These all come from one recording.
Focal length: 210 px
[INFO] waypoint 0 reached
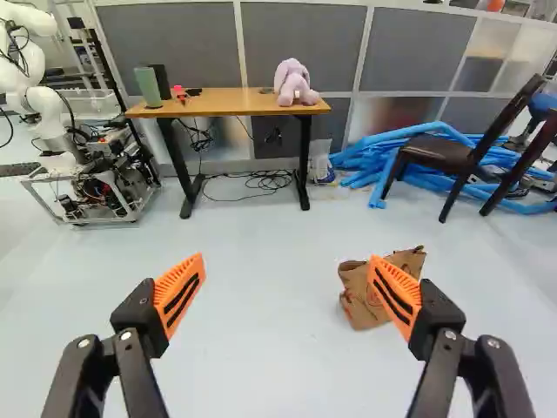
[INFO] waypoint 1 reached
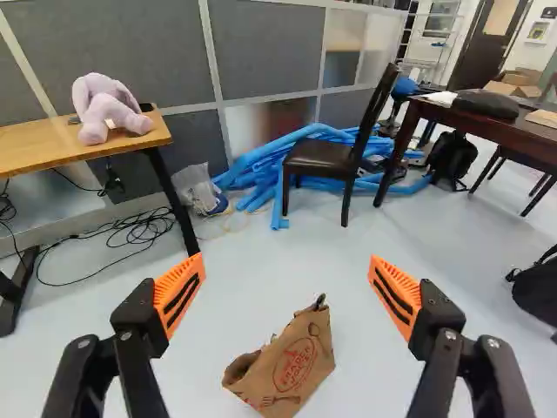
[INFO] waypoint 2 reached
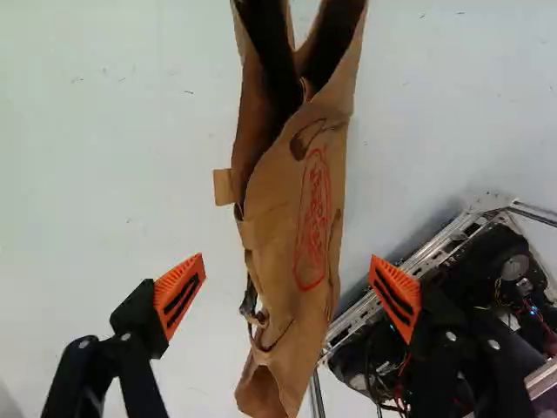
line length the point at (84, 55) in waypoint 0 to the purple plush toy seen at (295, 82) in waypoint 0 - 2.96 m
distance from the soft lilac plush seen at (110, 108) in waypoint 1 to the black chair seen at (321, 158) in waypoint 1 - 1.01 m
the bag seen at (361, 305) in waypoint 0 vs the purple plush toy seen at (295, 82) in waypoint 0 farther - The purple plush toy
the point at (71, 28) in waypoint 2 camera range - 0.32 m
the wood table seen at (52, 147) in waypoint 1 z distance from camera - 0.73 m
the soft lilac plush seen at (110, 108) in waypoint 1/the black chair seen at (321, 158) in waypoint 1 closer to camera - The soft lilac plush
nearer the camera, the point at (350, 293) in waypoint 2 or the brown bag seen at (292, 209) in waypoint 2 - The brown bag seen at (292, 209) in waypoint 2
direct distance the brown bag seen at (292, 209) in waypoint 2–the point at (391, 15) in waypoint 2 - 0.42 m
